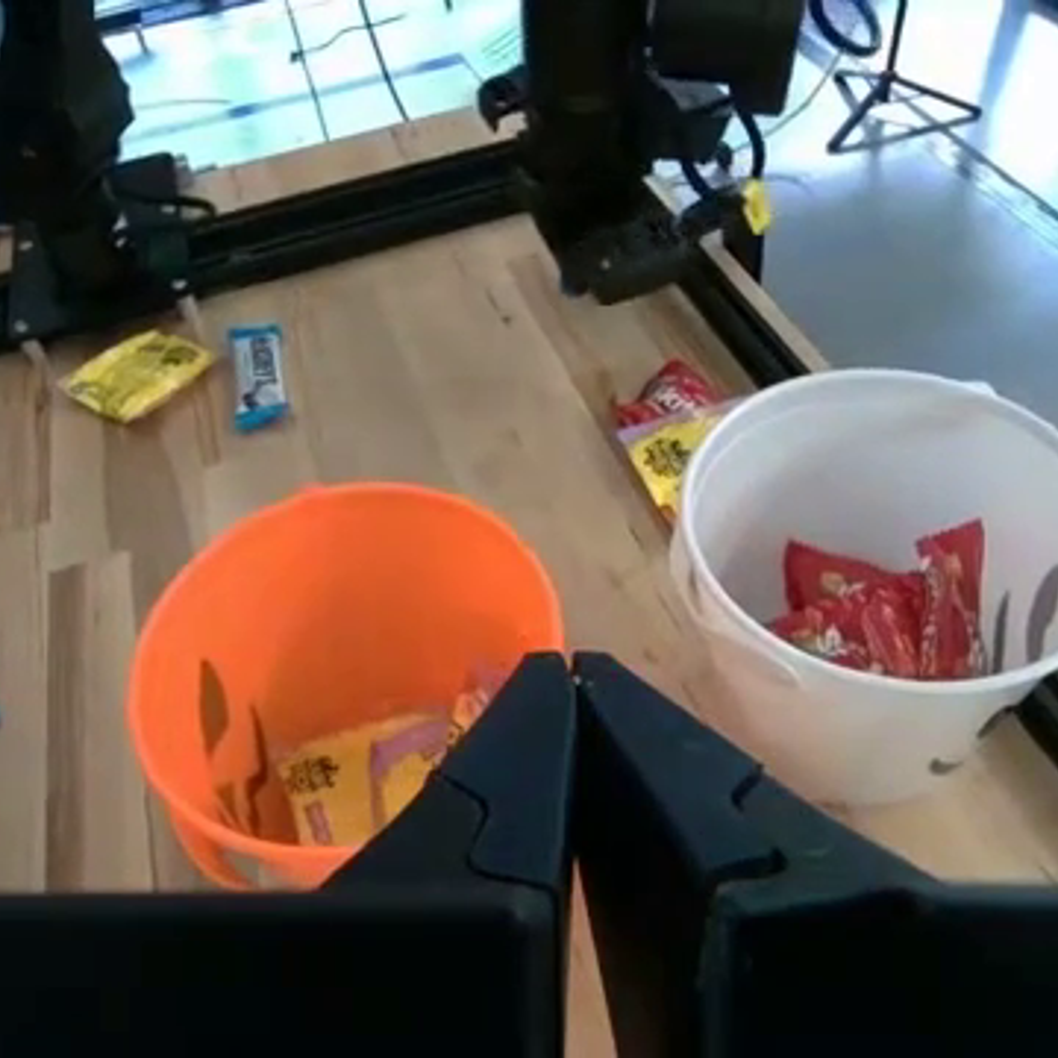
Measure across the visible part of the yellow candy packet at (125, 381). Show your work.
Real span ≈ 7.8 cm
Edges: (87, 405), (193, 341)
Span in the image = √((193 − 87)² + (405 − 341)²) = 124 px
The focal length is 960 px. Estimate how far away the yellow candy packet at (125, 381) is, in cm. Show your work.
Depth = focal length × real span / span in the image = 960 × 7.8 / 124 = 60.4 cm
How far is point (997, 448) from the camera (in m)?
0.362
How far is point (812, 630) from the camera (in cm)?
39.9
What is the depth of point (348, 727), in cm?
41.6
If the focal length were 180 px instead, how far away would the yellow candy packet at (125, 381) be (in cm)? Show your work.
Depth = focal length × real span / span in the image = 180 × 7.8 / 124 = 11.3 cm
